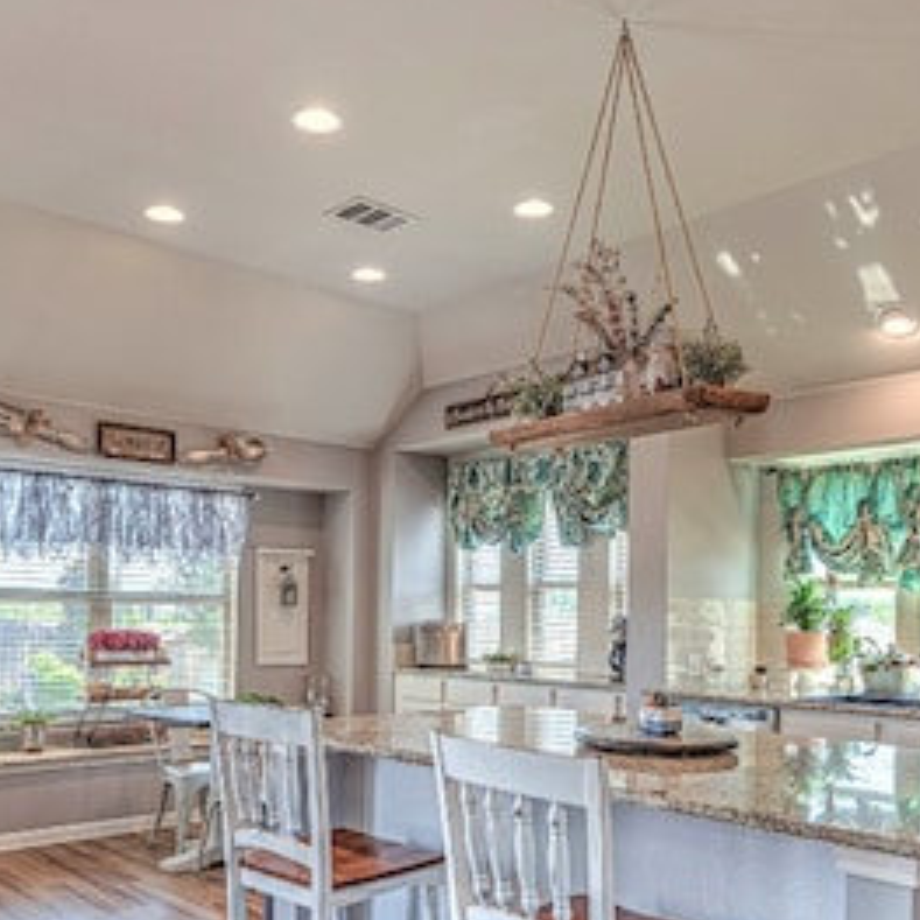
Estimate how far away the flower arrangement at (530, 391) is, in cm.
308.2
